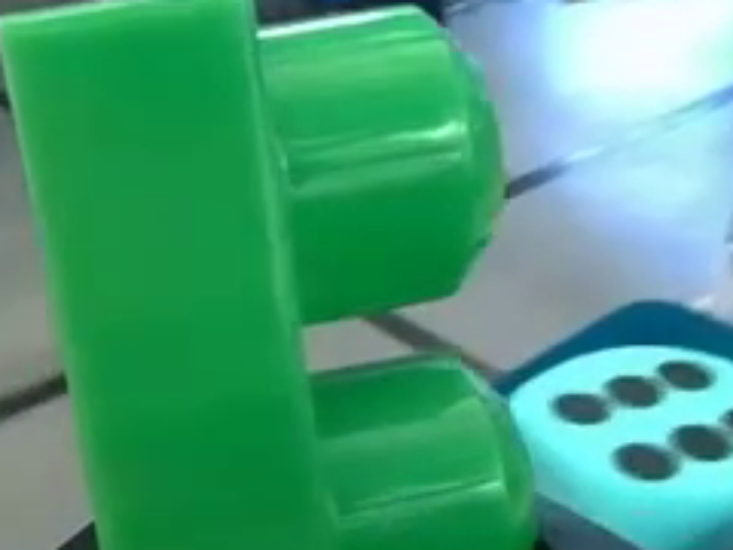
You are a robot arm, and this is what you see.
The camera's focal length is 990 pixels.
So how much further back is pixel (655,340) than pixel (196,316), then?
about 292 millimetres

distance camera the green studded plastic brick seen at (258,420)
about 76 millimetres

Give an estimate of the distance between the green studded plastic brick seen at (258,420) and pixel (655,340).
about 311 millimetres

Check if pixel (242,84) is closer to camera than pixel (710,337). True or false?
true

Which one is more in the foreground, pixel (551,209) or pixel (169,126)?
pixel (169,126)

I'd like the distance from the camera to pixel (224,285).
about 75 millimetres

